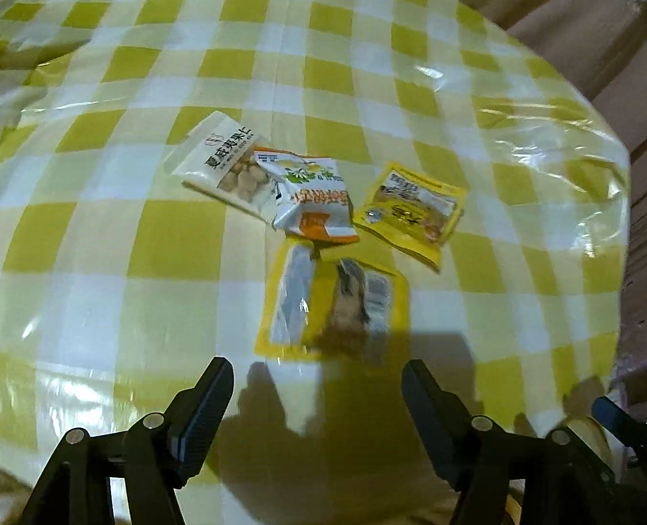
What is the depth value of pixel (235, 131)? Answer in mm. 181 mm.
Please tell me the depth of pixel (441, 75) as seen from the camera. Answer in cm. 32.5 cm.
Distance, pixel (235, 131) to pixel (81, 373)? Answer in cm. 17.7 cm.
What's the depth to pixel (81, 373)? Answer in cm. 10.9 cm.
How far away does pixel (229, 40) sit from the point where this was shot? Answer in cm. 26.0 cm.
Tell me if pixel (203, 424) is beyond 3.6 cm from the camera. Yes.
